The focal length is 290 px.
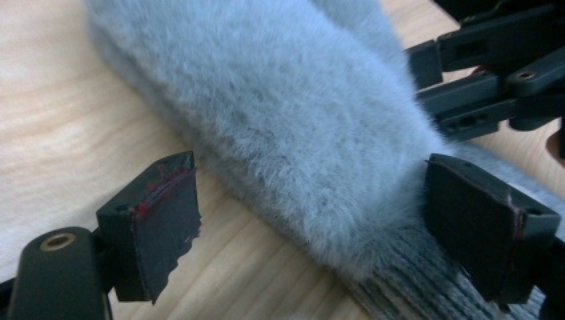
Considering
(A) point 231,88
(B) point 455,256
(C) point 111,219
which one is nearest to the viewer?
(C) point 111,219

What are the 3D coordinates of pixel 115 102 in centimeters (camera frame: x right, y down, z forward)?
(-7.1, -2.5, 12.3)

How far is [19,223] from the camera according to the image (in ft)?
0.299

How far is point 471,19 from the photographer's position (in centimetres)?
16.0

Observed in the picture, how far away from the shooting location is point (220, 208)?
0.385ft

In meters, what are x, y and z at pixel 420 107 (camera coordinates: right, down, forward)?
(0.047, -0.018, 0.098)

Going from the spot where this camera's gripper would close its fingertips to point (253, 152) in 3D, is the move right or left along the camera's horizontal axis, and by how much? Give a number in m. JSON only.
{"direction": "left", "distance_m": 0.020}

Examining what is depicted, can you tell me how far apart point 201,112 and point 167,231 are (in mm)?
49

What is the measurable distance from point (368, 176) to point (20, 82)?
0.137 m

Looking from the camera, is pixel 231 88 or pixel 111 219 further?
pixel 231 88

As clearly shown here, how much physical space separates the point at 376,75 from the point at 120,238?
95 millimetres

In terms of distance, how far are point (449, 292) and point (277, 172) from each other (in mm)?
65

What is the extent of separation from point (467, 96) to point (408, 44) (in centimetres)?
17.4

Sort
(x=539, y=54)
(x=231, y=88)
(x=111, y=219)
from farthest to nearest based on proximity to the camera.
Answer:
(x=539, y=54) > (x=231, y=88) > (x=111, y=219)

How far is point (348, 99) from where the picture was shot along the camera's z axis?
112 mm

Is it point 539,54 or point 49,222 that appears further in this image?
point 539,54

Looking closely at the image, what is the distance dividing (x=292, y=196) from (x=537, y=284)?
69mm

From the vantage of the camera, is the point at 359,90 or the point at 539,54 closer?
the point at 359,90

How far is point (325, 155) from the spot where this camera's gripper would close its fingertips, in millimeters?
12

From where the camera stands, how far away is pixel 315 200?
0.349ft

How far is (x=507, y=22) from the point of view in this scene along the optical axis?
138mm

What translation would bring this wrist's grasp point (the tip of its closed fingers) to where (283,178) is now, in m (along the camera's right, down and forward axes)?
(-0.009, -0.001, -0.008)

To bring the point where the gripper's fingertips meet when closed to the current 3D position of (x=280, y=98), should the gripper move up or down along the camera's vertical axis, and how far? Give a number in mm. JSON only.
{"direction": "up", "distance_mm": 31}

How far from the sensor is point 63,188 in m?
0.100

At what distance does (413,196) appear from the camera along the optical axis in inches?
3.72

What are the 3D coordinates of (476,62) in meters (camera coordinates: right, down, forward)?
(0.102, -0.052, 0.151)

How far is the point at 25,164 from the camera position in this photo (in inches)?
3.92
